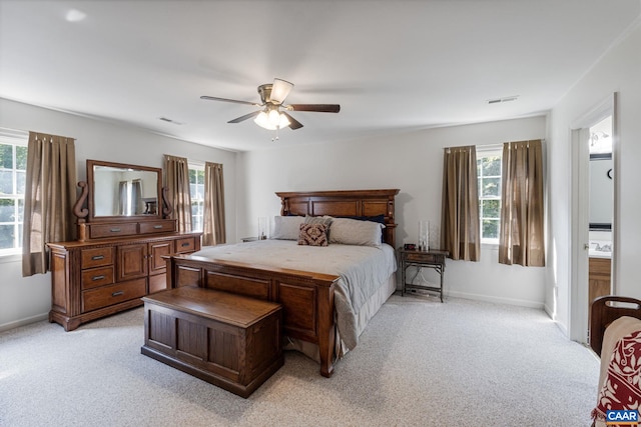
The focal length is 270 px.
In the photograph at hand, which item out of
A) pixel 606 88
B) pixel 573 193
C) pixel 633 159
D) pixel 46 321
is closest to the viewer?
pixel 633 159

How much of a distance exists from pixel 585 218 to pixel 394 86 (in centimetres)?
227

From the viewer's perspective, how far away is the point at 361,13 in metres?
1.63

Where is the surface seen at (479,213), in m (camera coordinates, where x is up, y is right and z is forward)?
(0.00, 2.24, 3.85)

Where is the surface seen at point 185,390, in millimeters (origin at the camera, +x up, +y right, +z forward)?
(-1322, -1004, 2039)

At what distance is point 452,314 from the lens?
3.43m

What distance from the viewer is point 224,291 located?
2727 millimetres

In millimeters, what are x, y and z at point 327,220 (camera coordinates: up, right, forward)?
(-108, 100, 4211)

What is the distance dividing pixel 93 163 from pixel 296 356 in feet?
11.4

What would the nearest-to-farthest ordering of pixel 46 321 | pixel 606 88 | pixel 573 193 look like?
1. pixel 606 88
2. pixel 573 193
3. pixel 46 321

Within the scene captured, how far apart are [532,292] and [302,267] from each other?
324 centimetres

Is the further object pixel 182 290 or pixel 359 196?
pixel 359 196

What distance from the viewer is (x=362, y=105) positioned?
316 cm

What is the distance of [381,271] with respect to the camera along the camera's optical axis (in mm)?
3311

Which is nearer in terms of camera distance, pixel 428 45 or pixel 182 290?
pixel 428 45

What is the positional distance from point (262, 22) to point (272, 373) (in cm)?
255

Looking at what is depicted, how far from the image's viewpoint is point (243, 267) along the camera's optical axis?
2.60 m

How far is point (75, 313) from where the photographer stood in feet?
9.94

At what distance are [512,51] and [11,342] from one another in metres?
5.22

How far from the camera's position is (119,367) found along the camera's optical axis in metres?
2.32

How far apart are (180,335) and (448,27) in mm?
3027

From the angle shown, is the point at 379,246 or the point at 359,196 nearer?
the point at 379,246

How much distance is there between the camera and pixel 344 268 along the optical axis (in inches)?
99.5
